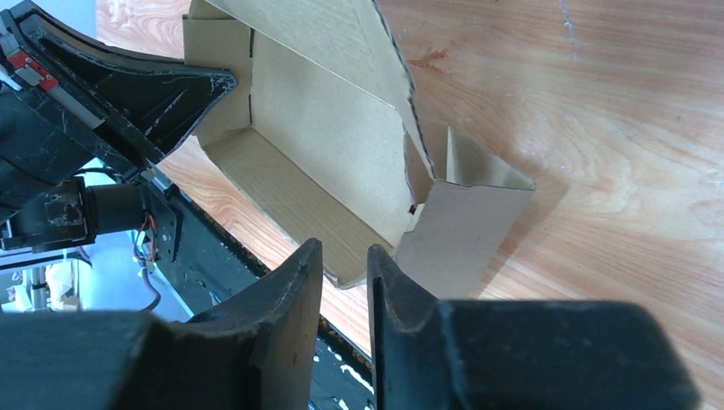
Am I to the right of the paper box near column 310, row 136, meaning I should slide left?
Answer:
Yes
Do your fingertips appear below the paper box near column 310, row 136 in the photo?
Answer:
Yes.
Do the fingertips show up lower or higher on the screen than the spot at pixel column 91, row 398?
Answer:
The fingertips are higher in the photo.
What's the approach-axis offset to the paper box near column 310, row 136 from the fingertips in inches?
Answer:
For the fingertips to be even with the paper box near column 310, row 136, the arm must advance 5.1 inches.
